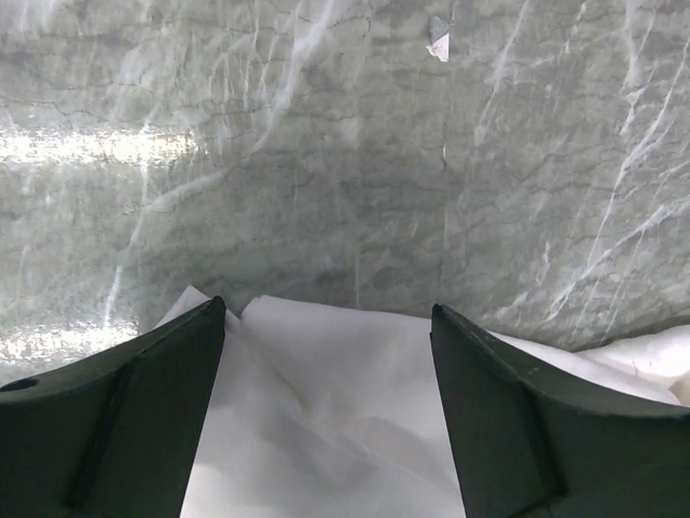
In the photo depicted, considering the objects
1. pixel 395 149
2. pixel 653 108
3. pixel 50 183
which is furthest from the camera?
pixel 653 108

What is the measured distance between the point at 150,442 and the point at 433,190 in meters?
0.129

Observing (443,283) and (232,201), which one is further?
(443,283)

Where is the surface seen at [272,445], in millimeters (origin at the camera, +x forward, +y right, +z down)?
(161, -27, 70)

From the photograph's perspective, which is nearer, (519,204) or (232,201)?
(232,201)

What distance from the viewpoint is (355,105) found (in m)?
0.153

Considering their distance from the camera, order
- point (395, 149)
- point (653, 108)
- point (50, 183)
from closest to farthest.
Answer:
point (50, 183)
point (395, 149)
point (653, 108)

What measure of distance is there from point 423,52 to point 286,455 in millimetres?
162

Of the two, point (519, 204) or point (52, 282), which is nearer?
point (52, 282)

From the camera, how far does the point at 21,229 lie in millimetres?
133

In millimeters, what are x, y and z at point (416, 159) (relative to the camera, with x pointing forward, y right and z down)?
(164, 28, -40)

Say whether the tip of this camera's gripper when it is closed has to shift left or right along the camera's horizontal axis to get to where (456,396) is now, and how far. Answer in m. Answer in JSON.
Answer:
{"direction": "right", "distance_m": 0.037}

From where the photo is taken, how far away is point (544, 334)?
196 mm

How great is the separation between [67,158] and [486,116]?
0.151 m

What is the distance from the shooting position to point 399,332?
0.561 feet

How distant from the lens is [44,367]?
0.467ft

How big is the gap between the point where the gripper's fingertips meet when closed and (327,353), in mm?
24

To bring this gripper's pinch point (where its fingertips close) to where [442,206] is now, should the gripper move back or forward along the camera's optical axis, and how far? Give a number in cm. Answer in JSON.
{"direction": "forward", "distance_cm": 2.1}

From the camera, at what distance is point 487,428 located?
0.298 feet

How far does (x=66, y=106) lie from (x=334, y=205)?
0.302ft

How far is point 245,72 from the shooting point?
142 millimetres

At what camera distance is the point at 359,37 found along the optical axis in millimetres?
149

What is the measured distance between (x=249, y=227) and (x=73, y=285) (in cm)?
6.1

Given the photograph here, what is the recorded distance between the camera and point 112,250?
14.1 cm

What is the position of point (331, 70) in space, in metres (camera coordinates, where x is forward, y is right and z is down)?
(0.149, -0.004, -0.068)

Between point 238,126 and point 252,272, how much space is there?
0.051m

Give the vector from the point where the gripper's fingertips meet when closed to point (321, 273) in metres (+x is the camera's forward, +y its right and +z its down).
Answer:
(0.013, -0.002, -0.013)
